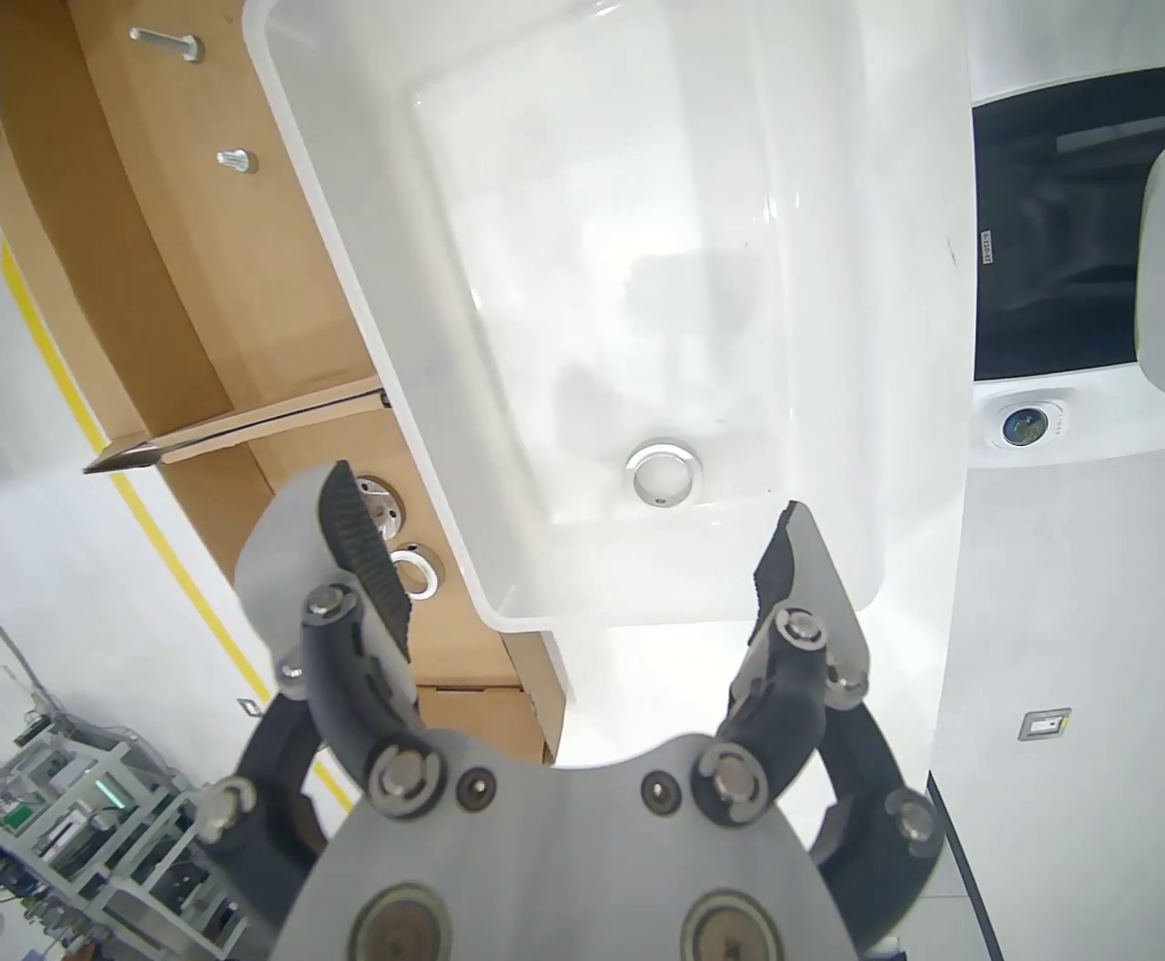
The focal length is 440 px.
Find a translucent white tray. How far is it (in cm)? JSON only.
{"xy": [592, 228], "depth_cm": 23.3}
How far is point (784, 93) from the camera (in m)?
0.19
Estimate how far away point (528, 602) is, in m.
0.26
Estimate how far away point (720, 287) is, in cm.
23.1
